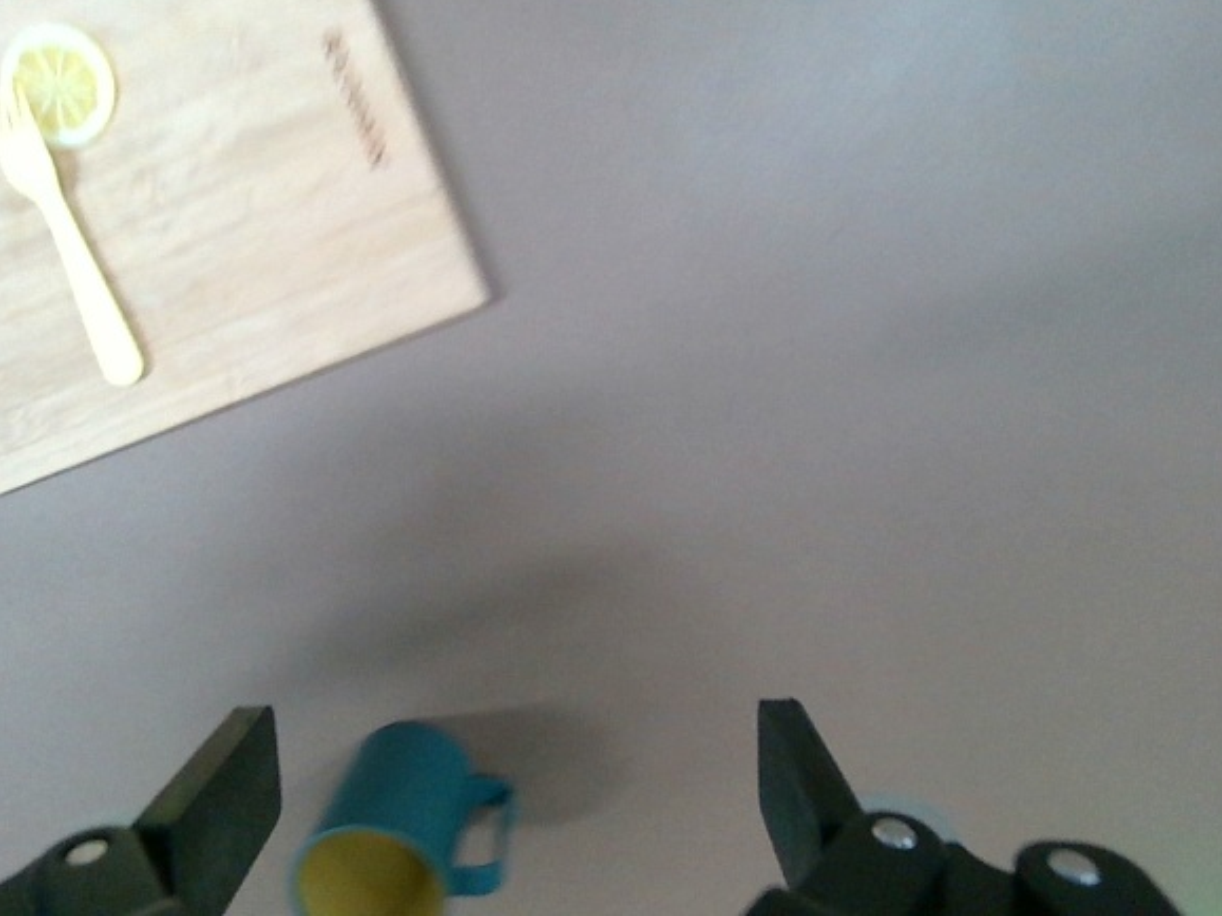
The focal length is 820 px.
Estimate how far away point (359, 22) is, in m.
0.40
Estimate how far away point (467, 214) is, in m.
0.43
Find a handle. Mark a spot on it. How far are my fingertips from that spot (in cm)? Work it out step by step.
Where the fingertips would meet: at (521, 710), depth ≈ 16.4 cm
Handle: at (117, 351), depth ≈ 43.2 cm
Ahead = object depth - fingertip depth = 43.2 - 16.4 = 26.8 cm
Right of the fingertips ≈ -23.3 cm
Down from the fingertips ≈ -9.2 cm
Straight-line distance = √(ahead² + right² + down²) = √(26.8² + (-23.3)² + (-9.2)²) = 36.7 cm
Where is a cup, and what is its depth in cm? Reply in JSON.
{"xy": [380, 857], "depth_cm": 46.0}
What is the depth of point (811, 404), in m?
0.45
